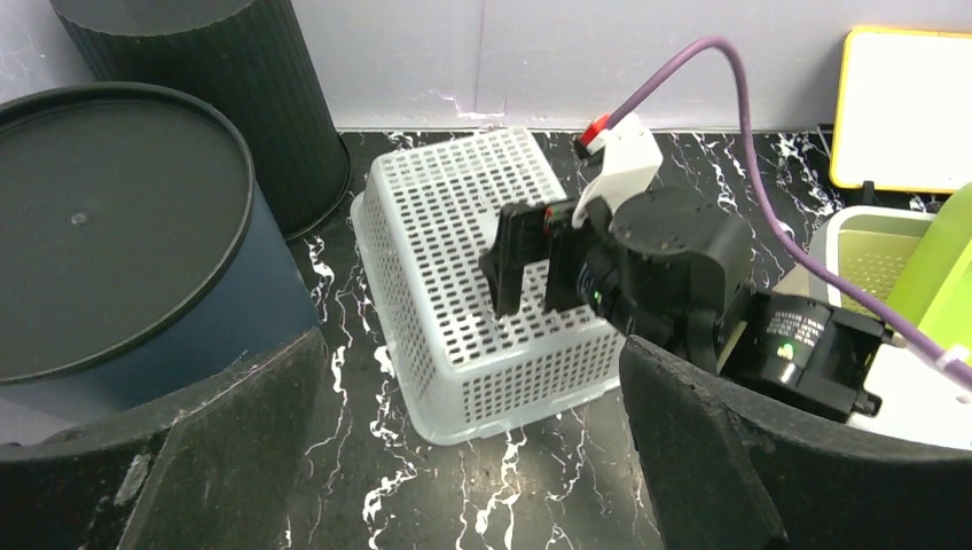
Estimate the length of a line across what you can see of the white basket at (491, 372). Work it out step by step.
Real size ≈ 31.3 cm
Opposite edges: (441, 144), (530, 421)
Size in the image = sqrt((530 - 441)^2 + (421 - 144)^2) = 291 px
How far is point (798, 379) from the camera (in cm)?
26.0
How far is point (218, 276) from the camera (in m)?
0.306
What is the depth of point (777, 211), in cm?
68.0
